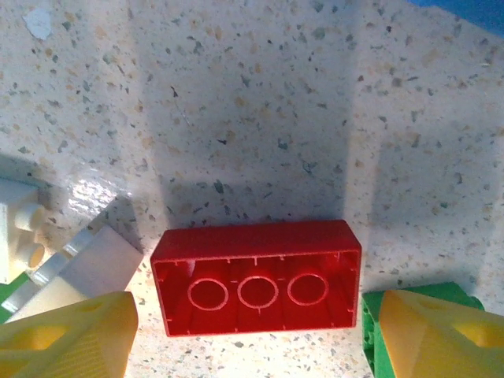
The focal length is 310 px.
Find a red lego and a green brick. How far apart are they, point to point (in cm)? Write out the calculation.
Red lego: at (280, 276), depth ≈ 10.0 cm
Green brick: at (449, 291), depth ≈ 11.9 cm
Difference across the image ≈ 6.9 cm
Depth difference = 11.9 - 10.0 = 1.9 cm
Total distance = sqrt(difference across the image^2 + depth difference^2) = sqrt(6.9^2 + 1.9^2) = 7.2 cm
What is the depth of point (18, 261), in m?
0.105
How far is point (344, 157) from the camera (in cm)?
10.5
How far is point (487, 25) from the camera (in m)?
0.087
